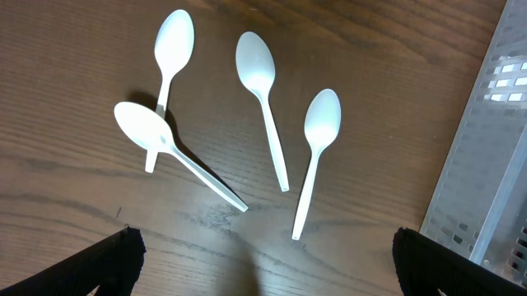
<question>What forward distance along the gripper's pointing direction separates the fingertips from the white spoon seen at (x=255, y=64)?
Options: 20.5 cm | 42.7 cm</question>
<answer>20.5 cm</answer>
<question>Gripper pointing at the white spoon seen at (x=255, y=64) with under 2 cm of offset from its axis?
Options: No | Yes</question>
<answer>No</answer>
